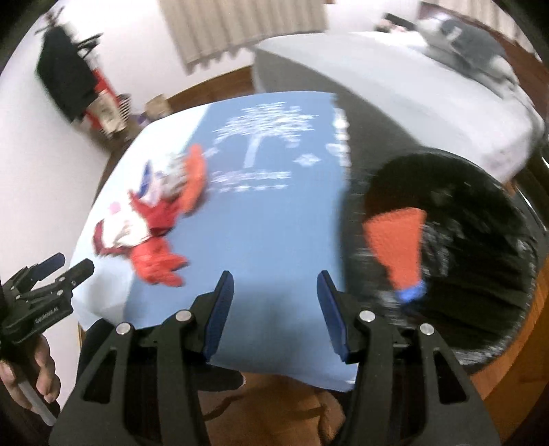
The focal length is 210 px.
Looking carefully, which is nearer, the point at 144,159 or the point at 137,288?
the point at 137,288

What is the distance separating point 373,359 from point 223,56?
2.391 meters

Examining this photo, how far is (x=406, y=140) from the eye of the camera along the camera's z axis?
450 mm

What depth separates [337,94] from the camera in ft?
2.172

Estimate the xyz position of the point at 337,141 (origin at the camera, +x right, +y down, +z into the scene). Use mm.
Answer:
(112, -152, 350)

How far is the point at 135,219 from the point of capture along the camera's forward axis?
0.279 metres

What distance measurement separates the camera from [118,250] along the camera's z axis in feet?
0.848

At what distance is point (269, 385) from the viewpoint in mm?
552

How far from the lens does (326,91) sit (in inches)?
28.74

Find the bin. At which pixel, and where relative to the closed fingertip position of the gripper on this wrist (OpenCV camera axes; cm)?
(445, 246), offset (33.9, 0.7, 19.0)

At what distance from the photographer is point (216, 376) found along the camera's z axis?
44.8 centimetres

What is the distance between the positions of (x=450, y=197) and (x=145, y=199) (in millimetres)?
540

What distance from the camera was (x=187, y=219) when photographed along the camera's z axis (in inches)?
12.00

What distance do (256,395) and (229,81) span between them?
2.483 m

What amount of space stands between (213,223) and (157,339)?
0.239 metres

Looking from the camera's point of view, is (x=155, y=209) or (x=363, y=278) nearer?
(x=363, y=278)

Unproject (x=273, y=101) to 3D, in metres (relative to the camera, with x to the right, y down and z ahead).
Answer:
(-0.006, -0.298, 0.445)

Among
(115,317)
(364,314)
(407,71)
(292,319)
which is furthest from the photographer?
(407,71)
